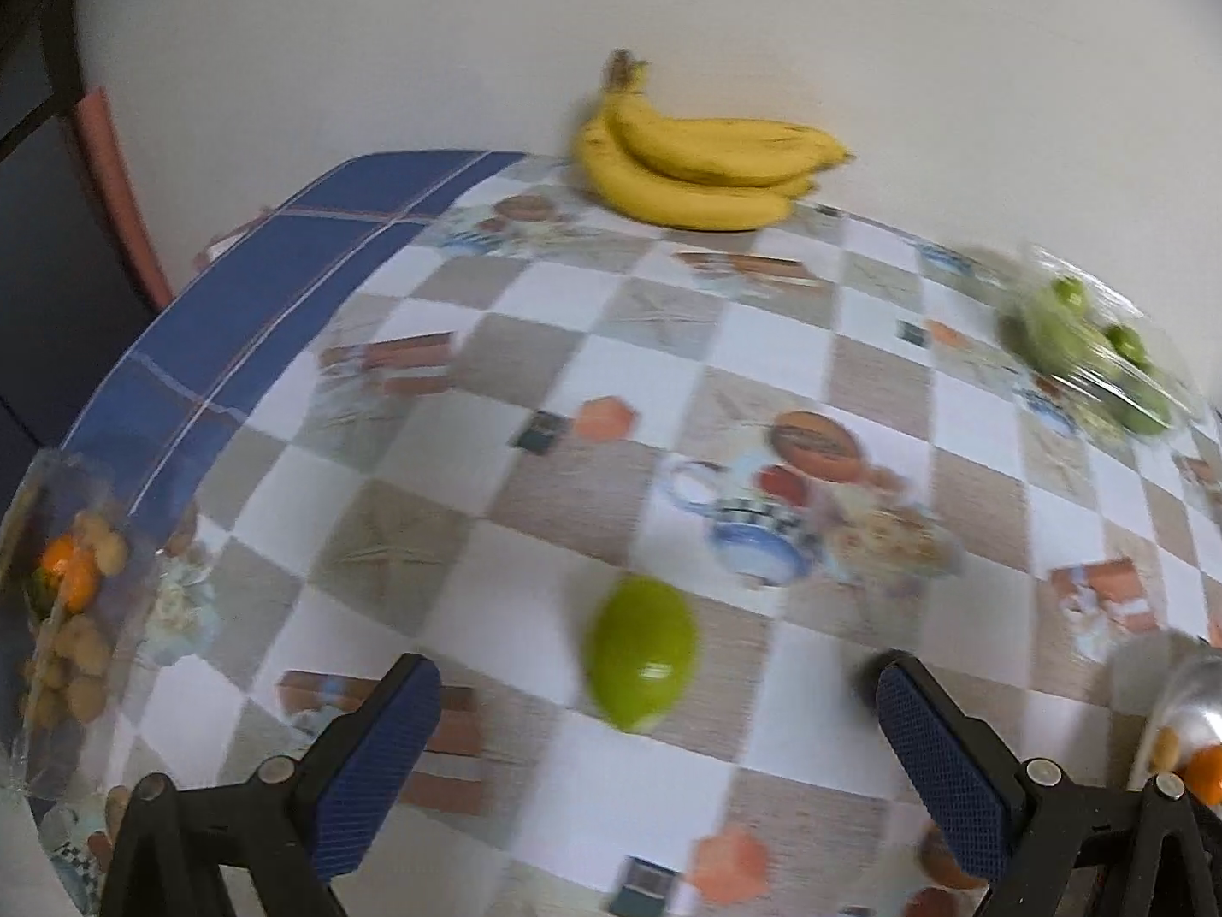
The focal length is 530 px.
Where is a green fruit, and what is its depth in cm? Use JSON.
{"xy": [643, 636], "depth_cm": 16.8}
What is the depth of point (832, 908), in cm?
14.6
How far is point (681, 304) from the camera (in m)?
0.303
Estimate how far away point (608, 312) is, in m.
0.295
